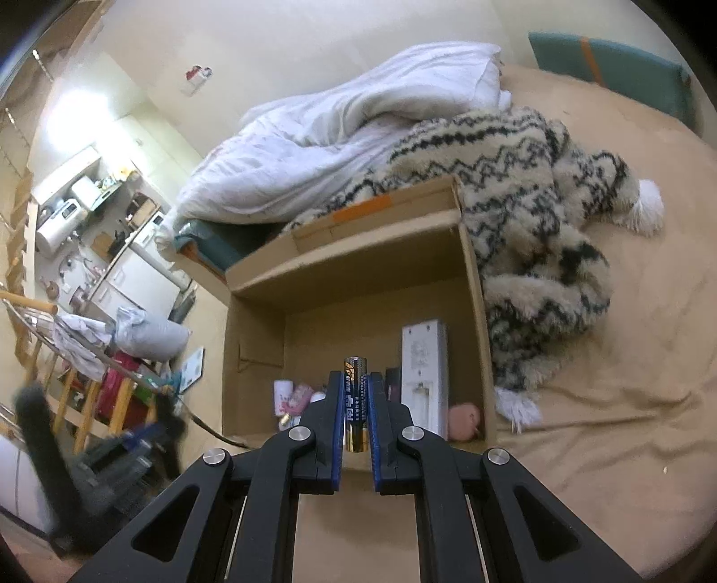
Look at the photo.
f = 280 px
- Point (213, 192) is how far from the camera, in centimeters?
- 51.6 cm
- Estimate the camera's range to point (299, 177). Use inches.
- 21.9 in
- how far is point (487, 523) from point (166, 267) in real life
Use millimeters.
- 3100 mm
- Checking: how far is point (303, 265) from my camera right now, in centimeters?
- 27.0 cm
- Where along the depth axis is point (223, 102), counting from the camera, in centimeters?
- 115.3 cm
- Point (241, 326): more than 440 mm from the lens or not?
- no
